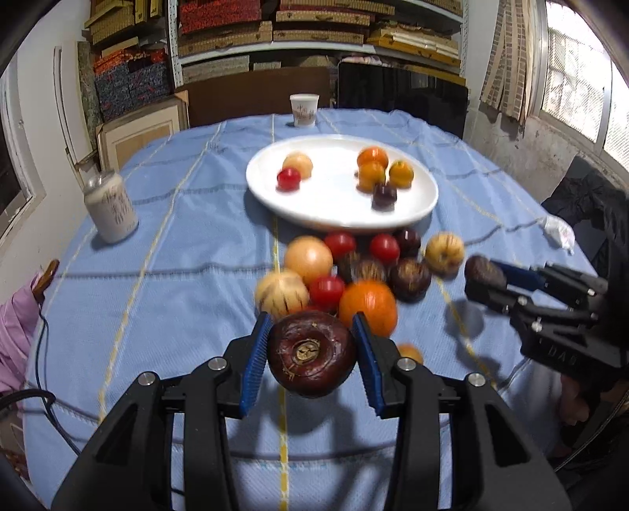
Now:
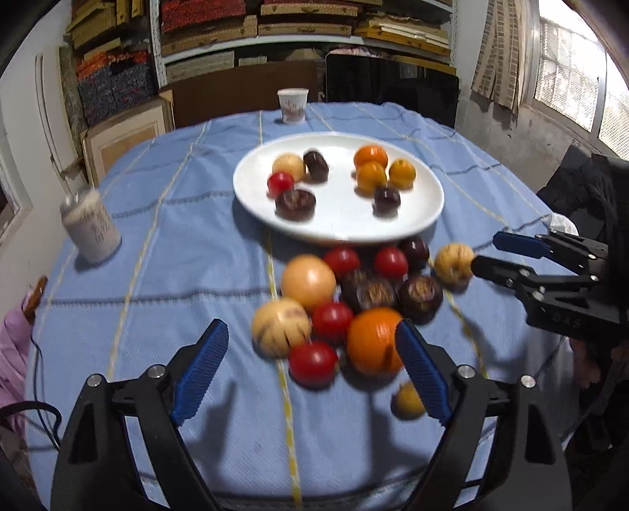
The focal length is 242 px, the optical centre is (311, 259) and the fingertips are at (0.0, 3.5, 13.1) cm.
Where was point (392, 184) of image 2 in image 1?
[392, 183]
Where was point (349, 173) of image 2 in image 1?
[352, 173]
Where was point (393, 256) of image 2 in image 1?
[387, 242]
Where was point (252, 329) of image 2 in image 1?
[255, 297]
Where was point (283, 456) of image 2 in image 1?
[274, 413]
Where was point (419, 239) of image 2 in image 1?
[412, 231]
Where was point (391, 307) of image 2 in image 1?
[381, 283]
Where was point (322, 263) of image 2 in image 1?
[321, 244]
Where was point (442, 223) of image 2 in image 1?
[436, 218]
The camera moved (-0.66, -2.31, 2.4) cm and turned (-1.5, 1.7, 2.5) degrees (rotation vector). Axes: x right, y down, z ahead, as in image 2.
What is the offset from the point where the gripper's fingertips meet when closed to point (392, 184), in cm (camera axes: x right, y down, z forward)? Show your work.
Same point in image 1: (392, 183)
Lens distortion: small
Without the rotation = (392, 183) rotated by (1.5, -1.7, -2.5) degrees = (381, 173)
Disparity in x = 381 - 392 = -11 px
Pixels from centre = 381 - 311 = 70 px
Depth = (focal length * move right - pixels from centre * move ahead) / disparity = (242 * (-0.66) - 70 * 2.4) / (-11) = (-159.72 - 168) / (-11) = -327.72 / (-11) = 29.8 cm
Right of the camera: about 10.9 cm
Down from the camera: about -10.0 cm
From the fingertips = (right, down, depth) - fingertips = (10.9, -10.0, 29.8) - (0.0, 3.5, 13.1) = (10.9, -13.5, 16.7) cm
Between the fingers? no
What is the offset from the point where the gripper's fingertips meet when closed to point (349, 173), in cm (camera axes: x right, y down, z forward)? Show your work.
Same point in image 1: (352, 173)
Lens distortion: small
Without the rotation = (352, 173) rotated by (1.5, -1.7, -2.5) degrees = (341, 165)
Disparity in x = 341 - 349 = -8 px, too small to triangulate
Depth: about 32.2 cm
Right of the camera: about 5.4 cm
Down from the camera: about -12.0 cm
From the fingertips = (right, down, depth) - fingertips = (5.4, -12.0, 32.2) - (0.0, 3.5, 13.1) = (5.4, -15.5, 19.1) cm
Between the fingers? no
